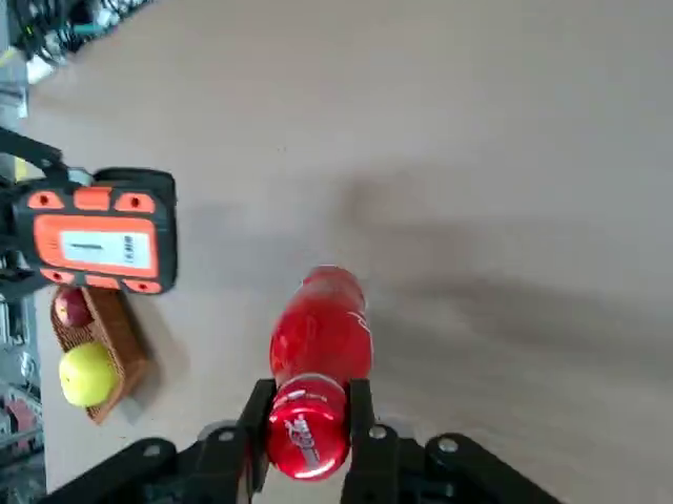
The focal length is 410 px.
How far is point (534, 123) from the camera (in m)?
0.35
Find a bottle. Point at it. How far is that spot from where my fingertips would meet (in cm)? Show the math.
Where the fingertips would meet: pixel (315, 396), depth ≈ 15.6 cm
Bottle: pixel (321, 338), depth ≈ 17.0 cm
Forward = object depth - fingertip depth = 17.0 - 15.6 = 1.4 cm
Right of the fingertips ≈ 0.2 cm
Down from the fingertips ≈ -1.9 cm
Straight-line distance = √(forward² + right² + down²) = √(1.4² + 0.2² + (-1.9)²) = 2.4 cm
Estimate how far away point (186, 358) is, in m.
0.67
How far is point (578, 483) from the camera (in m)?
0.34
